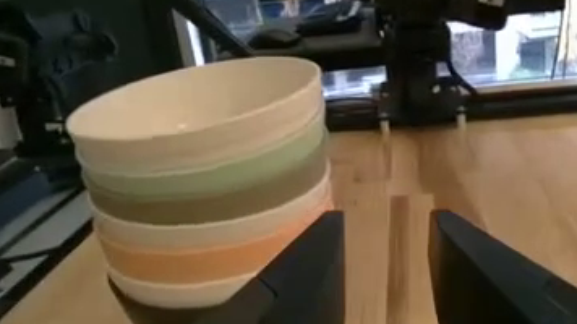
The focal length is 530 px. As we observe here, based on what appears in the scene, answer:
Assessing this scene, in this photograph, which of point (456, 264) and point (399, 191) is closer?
point (456, 264)

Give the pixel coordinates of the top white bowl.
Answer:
(196,109)

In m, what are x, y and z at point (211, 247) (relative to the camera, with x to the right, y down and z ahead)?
(-0.039, 0.044, 0.280)

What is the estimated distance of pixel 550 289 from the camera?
6.8cm

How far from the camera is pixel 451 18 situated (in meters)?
0.561

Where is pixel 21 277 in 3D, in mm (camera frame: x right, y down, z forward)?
(-237, 103, 500)

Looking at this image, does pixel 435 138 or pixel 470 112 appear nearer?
pixel 435 138

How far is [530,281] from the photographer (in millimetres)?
71

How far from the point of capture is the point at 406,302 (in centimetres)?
38.9

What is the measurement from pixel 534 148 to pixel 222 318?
0.623 metres

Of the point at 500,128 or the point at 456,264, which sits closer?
the point at 456,264

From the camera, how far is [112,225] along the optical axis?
0.962ft

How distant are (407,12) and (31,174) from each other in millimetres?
1534

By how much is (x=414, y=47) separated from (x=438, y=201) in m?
0.262

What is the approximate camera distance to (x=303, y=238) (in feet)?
0.292

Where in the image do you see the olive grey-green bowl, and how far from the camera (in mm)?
(213, 200), 271 mm

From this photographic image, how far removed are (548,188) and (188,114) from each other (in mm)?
365

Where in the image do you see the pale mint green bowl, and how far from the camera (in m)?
[229,169], 0.267 m

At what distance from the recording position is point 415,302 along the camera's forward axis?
387mm

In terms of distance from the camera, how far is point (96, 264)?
0.521 m
